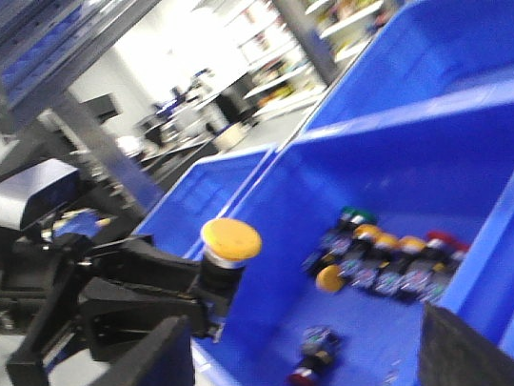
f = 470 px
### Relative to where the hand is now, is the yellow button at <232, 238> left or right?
Left!

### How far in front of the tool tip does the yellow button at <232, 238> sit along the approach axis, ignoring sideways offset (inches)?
6.6 in along the approach axis.

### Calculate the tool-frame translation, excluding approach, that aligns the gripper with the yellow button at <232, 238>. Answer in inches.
You'd move 1.7 in to the left and 1.7 in down.

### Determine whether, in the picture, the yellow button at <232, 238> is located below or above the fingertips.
The yellow button at <232, 238> appears above the fingertips in the picture.

